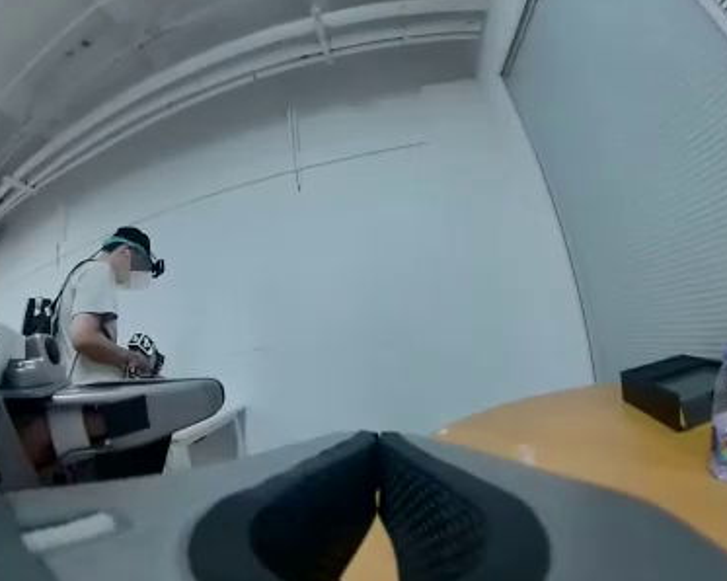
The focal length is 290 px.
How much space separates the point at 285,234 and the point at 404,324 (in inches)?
35.99

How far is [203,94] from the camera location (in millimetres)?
1645

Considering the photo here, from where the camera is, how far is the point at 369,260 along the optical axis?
1.70 metres

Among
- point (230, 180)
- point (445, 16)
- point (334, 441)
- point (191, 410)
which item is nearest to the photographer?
point (334, 441)

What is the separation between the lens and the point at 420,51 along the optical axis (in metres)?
1.90

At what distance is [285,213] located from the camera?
5.979 feet

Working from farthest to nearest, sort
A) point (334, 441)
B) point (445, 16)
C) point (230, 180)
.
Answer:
point (230, 180) > point (445, 16) > point (334, 441)

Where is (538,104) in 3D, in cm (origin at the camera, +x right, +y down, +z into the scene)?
(88.9, -95.6, 120.6)

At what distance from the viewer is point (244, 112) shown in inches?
79.48

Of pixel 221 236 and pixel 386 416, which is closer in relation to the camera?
pixel 386 416

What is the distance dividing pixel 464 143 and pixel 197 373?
90.04 inches

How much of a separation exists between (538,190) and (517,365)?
97.5 cm

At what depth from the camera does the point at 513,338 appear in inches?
59.12

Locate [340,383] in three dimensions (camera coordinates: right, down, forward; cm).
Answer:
(-13.4, 52.4, 162.3)

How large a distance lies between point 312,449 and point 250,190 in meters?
2.08

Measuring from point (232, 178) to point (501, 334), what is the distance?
2.03m

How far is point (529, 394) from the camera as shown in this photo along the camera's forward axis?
143.7 cm

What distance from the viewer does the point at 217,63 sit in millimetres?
1466

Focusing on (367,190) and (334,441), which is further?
(367,190)

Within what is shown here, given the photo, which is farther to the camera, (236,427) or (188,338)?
(188,338)

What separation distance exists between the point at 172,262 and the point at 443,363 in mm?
1927

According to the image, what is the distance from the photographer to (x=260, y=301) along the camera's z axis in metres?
1.76

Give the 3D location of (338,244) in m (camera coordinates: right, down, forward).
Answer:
(-0.152, -0.273, 1.739)
